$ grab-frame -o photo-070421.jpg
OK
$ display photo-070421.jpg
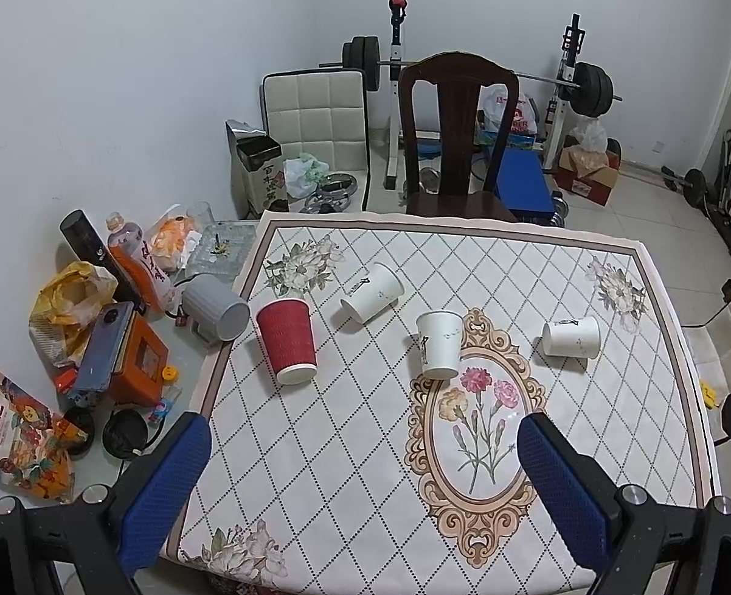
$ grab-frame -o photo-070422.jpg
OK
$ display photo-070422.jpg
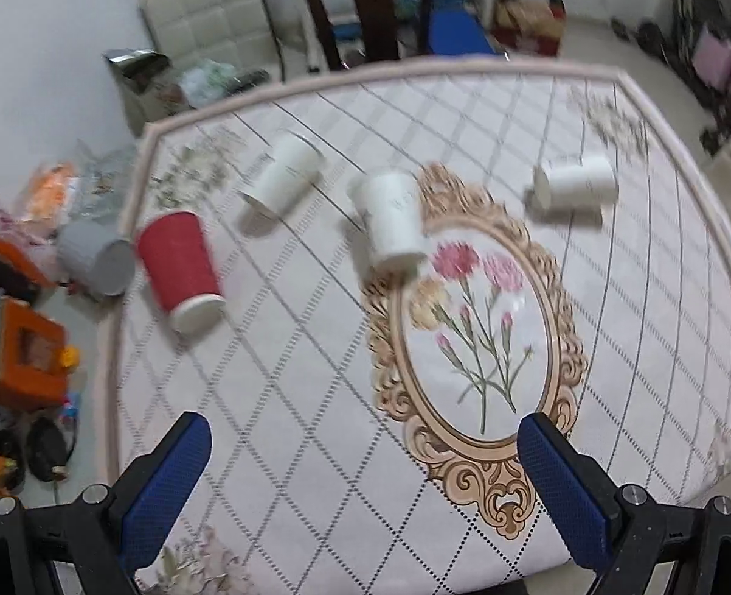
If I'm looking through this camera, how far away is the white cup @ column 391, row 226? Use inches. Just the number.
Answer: 13.2
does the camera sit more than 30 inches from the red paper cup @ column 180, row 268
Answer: no
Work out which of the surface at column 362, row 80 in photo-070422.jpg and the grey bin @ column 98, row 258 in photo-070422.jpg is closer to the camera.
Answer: grey bin @ column 98, row 258 in photo-070422.jpg
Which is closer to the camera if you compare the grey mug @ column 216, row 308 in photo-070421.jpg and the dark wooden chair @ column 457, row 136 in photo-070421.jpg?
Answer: grey mug
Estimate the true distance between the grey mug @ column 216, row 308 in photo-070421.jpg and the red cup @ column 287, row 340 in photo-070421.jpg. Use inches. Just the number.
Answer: 5.4
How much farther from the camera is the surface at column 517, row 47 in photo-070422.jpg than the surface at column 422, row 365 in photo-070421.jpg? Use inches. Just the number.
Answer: 42.3
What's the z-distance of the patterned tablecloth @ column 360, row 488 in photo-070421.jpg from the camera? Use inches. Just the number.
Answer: 17.7
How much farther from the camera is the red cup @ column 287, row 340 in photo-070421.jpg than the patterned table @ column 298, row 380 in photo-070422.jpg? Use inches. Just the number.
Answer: 7.0
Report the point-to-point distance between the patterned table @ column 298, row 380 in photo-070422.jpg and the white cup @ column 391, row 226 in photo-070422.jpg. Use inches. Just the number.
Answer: 6.6
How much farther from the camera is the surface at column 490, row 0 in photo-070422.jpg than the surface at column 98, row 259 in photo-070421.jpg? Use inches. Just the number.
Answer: 38.2
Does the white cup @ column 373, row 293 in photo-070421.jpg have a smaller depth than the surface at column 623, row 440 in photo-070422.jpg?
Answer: no
